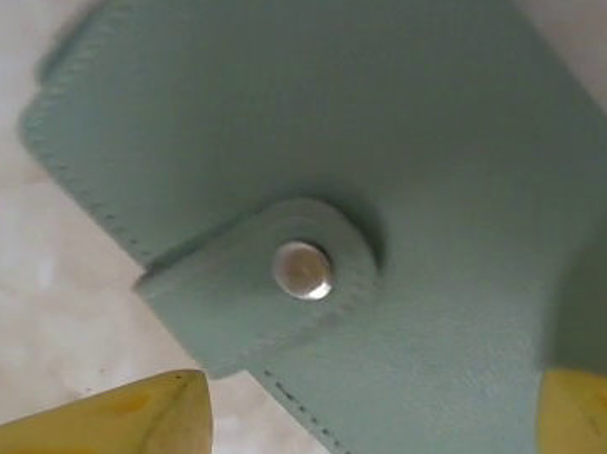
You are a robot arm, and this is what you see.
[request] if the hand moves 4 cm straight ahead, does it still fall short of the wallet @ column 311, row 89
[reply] no
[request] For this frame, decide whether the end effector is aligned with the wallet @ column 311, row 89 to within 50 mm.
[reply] yes
